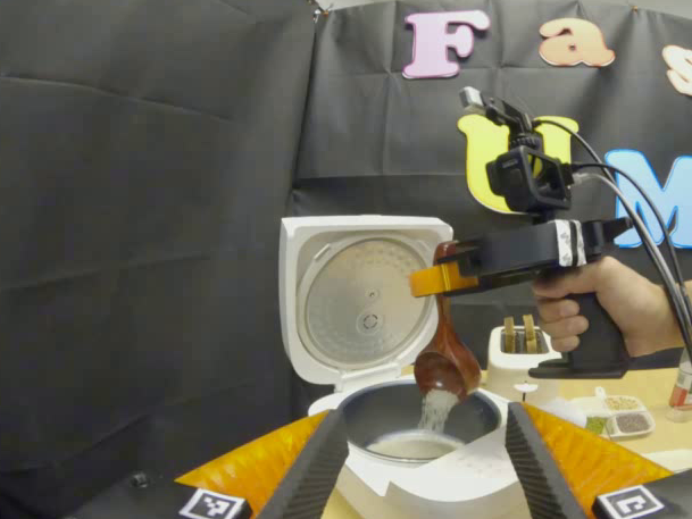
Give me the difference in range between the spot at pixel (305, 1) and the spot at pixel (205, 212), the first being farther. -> The difference in camera distance, the spot at pixel (305, 1) minus the spot at pixel (205, 212), is 7.1 in.
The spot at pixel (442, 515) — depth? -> The picture puts the spot at pixel (442, 515) at a depth of 8.6 in.
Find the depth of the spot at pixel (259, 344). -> Relative to the camera, the spot at pixel (259, 344) sits at a depth of 40.8 in.
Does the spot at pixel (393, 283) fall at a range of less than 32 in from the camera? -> yes
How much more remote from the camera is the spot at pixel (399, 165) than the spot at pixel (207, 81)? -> The distance from the camera to the spot at pixel (399, 165) minus the distance to the spot at pixel (207, 81) comes out to 8.0 in.
